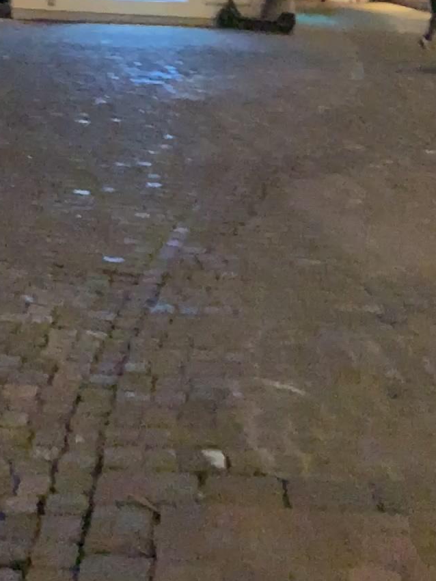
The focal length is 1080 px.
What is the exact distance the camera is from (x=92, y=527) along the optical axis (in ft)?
7.96

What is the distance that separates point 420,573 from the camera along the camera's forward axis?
2284 millimetres

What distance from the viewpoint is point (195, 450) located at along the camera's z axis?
9.19 ft

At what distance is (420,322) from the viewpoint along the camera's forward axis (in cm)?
375

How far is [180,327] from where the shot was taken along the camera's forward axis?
3647 mm

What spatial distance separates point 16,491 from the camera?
2559 millimetres

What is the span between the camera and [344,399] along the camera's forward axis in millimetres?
3128

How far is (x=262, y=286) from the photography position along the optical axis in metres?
4.08

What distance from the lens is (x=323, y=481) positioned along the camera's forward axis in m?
2.66
